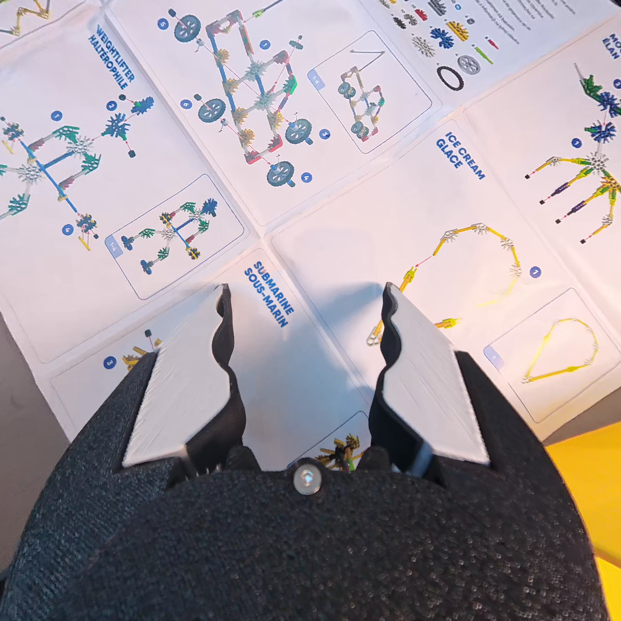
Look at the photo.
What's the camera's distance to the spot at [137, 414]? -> 6.8 cm
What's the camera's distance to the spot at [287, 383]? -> 14.8 cm
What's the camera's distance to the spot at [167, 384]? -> 7.6 cm
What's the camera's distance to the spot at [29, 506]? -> 14.0 cm
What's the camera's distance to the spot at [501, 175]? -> 16.2 cm
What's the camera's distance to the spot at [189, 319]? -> 10.4 cm
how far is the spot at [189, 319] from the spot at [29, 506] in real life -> 14.8 cm
